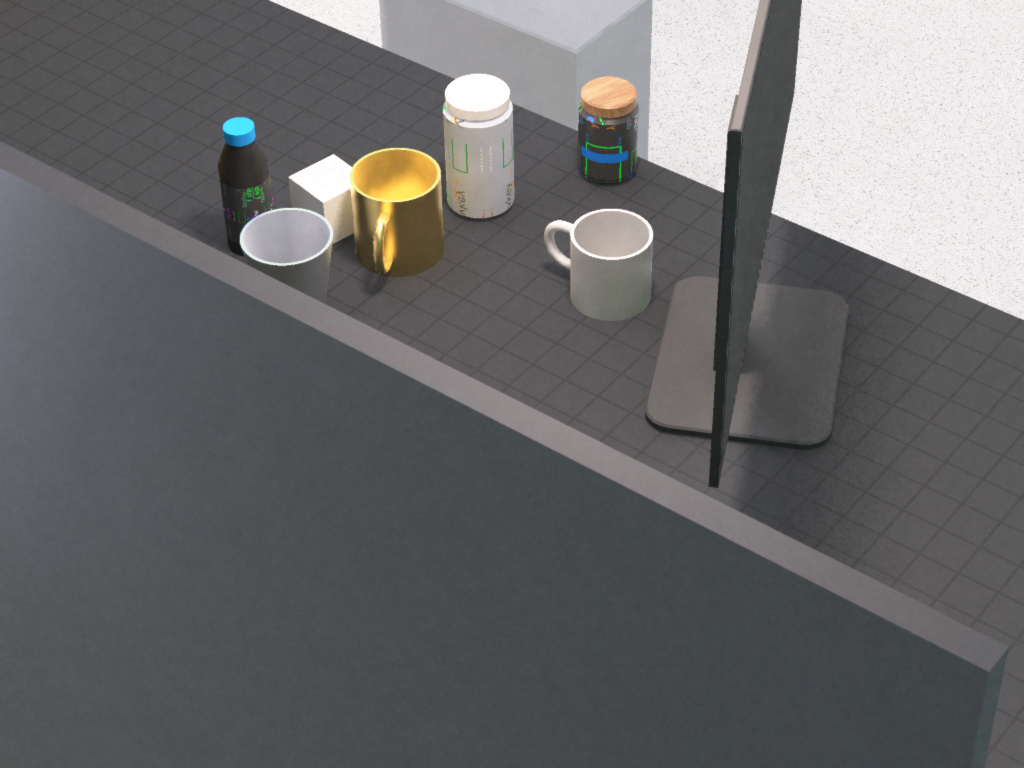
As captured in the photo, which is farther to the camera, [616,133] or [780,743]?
[616,133]

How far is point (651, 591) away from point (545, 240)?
3.189 feet

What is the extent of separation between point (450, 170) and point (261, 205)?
0.19 meters

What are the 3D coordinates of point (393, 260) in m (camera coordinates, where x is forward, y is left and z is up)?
(2.148, 0.116, 0.121)

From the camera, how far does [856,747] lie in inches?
45.68

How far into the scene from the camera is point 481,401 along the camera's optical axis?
1212 mm

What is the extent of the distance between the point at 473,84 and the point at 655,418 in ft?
1.34

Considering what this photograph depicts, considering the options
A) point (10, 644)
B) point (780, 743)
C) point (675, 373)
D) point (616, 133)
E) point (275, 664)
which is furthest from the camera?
point (616, 133)

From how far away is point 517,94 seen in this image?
3.55 m

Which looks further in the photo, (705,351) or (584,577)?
(705,351)

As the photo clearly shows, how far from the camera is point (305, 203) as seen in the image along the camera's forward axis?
219.0cm

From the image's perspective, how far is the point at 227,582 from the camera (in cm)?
149.8

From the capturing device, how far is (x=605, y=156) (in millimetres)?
2238

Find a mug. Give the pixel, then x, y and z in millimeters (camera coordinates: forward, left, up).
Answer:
[607,262], at (2059, -90, 114)

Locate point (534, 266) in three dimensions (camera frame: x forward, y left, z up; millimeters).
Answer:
(2170, -22, 116)

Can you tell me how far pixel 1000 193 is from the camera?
3.72m

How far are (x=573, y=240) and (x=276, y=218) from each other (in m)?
0.29

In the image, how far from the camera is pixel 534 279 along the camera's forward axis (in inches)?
84.84
